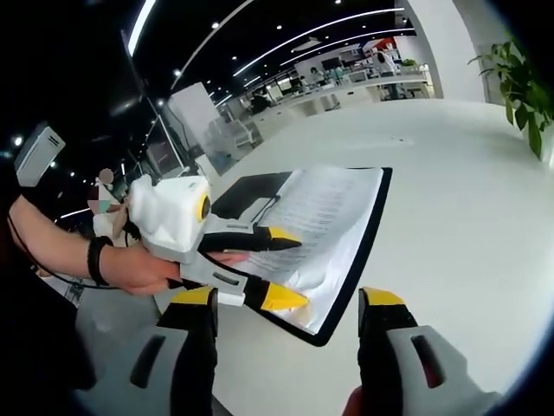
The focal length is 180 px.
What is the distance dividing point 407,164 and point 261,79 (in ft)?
18.062

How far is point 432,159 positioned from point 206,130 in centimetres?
463.5

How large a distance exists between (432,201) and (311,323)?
9.22 inches

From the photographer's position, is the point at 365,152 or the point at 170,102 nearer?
the point at 365,152

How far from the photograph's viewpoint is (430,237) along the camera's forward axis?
170 millimetres

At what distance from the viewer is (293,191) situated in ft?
1.195

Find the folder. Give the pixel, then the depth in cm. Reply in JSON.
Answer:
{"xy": [359, 251], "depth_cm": 20.9}

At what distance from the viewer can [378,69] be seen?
283.6cm

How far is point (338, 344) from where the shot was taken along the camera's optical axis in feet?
0.448

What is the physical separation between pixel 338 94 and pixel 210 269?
2466mm

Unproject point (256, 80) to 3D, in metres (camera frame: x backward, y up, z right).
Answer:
(-4.235, 3.792, -0.790)

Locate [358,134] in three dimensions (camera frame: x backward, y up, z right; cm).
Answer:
(-49.3, 23.7, 22.9)

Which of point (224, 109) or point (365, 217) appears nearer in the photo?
point (365, 217)

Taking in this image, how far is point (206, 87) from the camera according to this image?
12.583 ft

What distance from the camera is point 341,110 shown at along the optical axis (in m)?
0.861

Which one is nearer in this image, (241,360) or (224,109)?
(241,360)

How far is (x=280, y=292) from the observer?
16.6cm

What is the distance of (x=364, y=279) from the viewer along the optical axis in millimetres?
179
